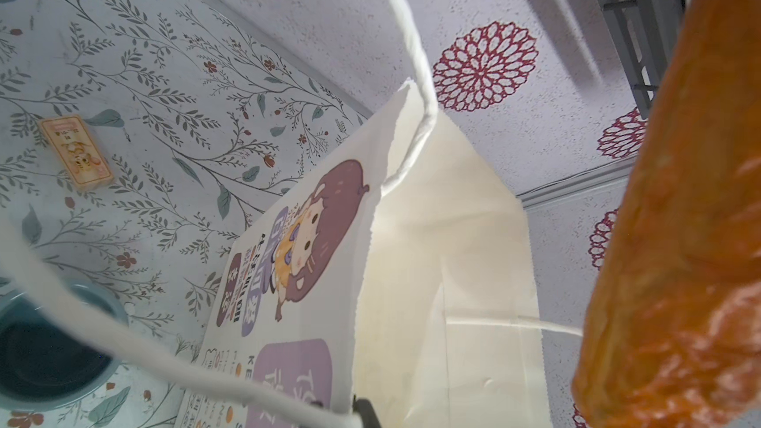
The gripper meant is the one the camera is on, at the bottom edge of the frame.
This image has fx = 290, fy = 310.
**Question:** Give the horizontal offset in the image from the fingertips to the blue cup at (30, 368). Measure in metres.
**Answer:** left: 0.233 metres

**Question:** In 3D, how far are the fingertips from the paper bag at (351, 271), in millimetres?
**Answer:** 47 millimetres

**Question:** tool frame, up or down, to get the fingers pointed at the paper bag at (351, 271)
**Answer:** up

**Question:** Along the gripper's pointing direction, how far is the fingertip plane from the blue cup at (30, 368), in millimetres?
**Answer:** 101 millimetres

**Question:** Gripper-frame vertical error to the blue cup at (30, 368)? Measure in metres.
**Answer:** down: 0.088 metres

